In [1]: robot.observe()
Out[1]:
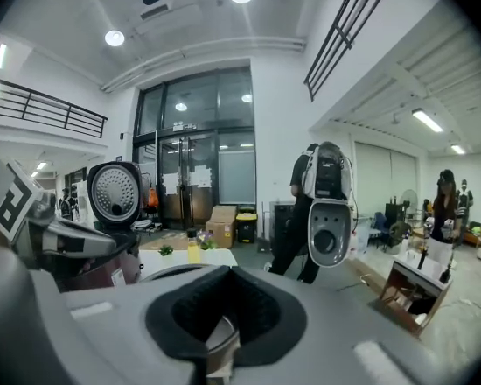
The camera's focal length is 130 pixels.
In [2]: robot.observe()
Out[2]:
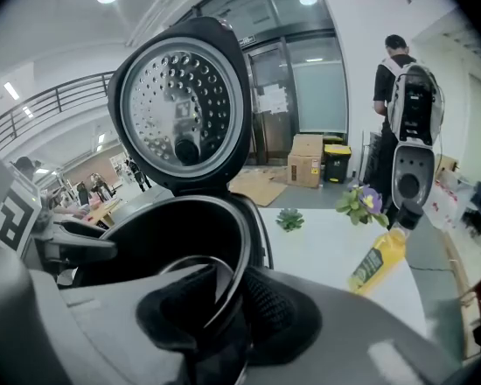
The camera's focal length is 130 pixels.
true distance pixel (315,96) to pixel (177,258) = 2.86 metres.
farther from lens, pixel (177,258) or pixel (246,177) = Pixel (246,177).
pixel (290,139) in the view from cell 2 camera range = 2.54 metres.
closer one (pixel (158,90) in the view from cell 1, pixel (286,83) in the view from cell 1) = Pixel (286,83) in the view from cell 1.
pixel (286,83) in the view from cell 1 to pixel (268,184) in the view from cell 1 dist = 2.47 metres.
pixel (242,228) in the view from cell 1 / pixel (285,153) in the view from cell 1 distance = 1.79 metres.
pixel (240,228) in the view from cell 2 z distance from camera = 0.13 metres.
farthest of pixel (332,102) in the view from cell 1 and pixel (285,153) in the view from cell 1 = Pixel (285,153) in the view from cell 1.
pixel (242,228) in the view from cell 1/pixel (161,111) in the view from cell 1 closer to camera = Pixel (242,228) in the view from cell 1.
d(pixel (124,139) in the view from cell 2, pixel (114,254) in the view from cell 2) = 0.19 metres.
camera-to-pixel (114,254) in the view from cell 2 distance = 0.15 metres.
